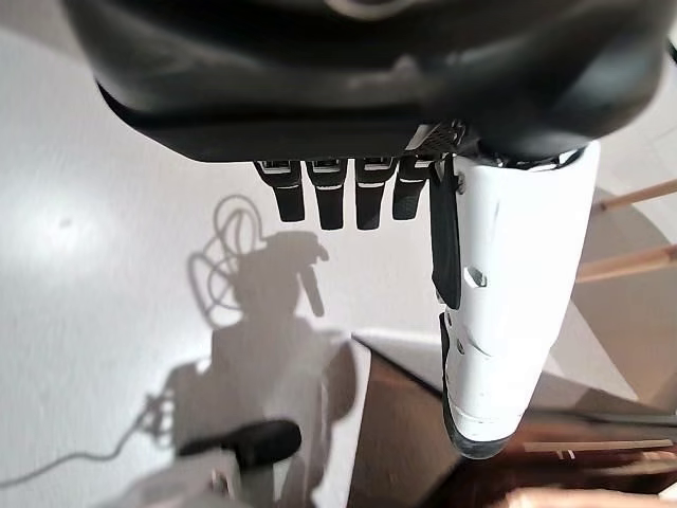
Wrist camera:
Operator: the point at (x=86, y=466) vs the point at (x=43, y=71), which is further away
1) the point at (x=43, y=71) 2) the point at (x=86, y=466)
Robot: 1) the point at (x=43, y=71)
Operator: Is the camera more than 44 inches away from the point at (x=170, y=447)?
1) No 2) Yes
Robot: 1) No
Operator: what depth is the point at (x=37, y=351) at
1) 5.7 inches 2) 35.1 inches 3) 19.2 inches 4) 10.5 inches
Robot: 3) 19.2 inches
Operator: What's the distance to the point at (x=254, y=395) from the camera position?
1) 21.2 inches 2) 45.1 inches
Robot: 1) 21.2 inches
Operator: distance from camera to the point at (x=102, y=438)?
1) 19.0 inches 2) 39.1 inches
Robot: 1) 19.0 inches
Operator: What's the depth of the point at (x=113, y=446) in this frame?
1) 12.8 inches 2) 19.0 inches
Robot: 2) 19.0 inches
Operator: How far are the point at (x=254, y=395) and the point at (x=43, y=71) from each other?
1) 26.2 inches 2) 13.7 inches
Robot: 1) 26.2 inches
